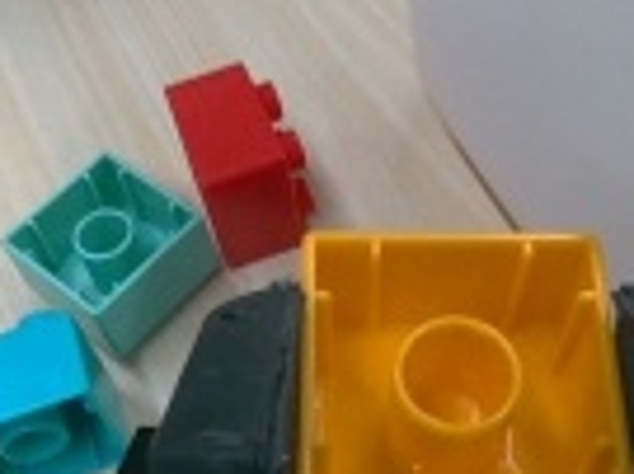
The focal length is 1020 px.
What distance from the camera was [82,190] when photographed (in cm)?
22.9

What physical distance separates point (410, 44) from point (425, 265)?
176 mm

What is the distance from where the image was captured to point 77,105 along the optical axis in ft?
0.898

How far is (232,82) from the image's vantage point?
229 mm

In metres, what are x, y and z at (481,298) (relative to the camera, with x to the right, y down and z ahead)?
(0.018, 0.007, 0.109)

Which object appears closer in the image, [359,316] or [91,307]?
[359,316]

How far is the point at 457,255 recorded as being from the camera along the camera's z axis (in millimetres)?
105

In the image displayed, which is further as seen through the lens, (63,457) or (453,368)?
(63,457)

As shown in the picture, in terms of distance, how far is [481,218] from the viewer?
23.7 centimetres

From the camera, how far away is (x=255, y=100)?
0.739ft

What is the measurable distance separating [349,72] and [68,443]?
12.2 cm

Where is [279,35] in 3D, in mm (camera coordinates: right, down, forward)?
(-10, -54, 281)

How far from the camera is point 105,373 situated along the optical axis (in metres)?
0.212

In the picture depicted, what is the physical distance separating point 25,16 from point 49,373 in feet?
0.470

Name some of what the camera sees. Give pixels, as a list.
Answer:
- orange block (462, 410)

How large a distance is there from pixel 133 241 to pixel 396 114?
3.05 inches

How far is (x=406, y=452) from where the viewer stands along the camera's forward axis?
0.315 ft
